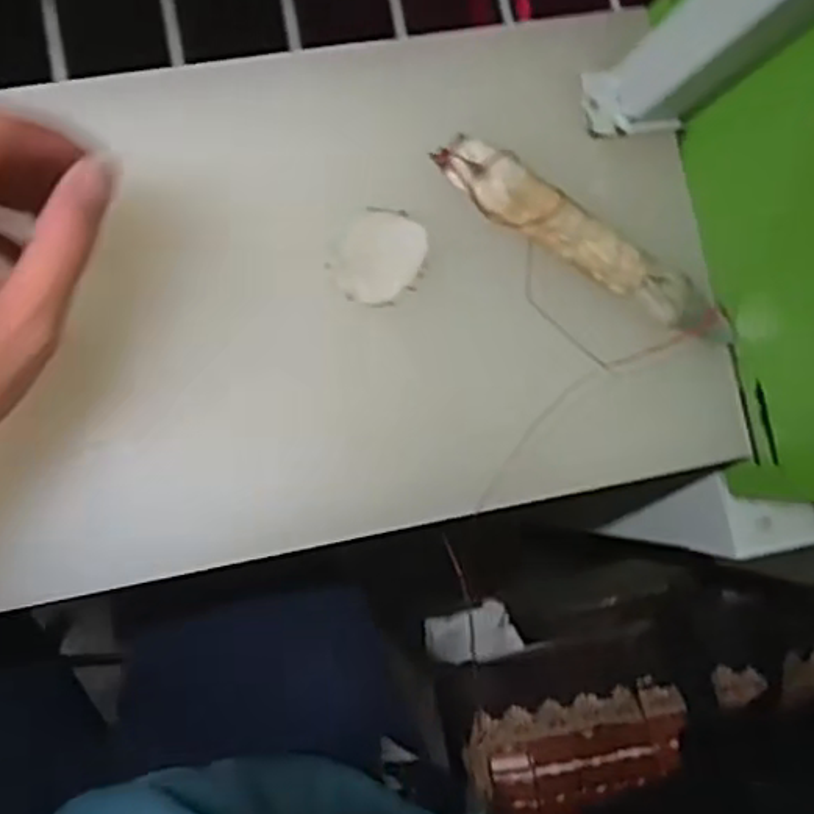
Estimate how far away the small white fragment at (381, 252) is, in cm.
43.6
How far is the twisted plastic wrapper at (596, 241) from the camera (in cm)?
43.9
